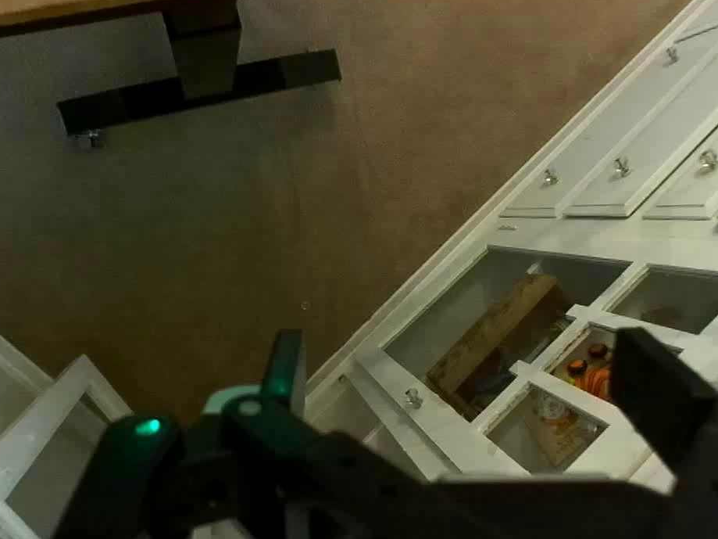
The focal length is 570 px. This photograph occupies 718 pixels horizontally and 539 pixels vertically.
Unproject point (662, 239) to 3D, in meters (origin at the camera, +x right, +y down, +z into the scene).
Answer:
(0.478, -0.046, 0.907)

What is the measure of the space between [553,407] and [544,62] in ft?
3.447

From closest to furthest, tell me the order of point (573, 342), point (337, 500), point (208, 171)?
1. point (337, 500)
2. point (573, 342)
3. point (208, 171)

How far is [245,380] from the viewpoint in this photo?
59.12 inches

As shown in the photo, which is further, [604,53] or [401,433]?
[604,53]

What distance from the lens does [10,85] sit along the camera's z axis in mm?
1275

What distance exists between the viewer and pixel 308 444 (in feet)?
0.315

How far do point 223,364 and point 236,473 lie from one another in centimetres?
142.3

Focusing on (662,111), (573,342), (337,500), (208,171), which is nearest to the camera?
(337,500)

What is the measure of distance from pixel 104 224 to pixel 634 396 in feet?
4.600

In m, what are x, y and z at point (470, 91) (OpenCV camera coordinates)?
(0.291, -0.463, 1.505)

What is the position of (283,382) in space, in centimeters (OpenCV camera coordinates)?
(-1.7, 2.5, 12.7)

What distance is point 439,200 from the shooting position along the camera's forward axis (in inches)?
60.76

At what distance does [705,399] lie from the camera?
0.124m

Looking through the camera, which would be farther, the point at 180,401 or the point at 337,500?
the point at 180,401

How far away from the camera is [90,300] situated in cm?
138.9

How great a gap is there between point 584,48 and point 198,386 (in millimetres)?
1363

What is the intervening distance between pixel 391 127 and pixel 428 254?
351 millimetres

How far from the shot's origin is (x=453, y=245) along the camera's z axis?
5.044 ft

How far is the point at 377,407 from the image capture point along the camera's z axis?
1.154 metres

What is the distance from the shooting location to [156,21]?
1.309 metres

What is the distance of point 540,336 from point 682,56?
2.585 ft
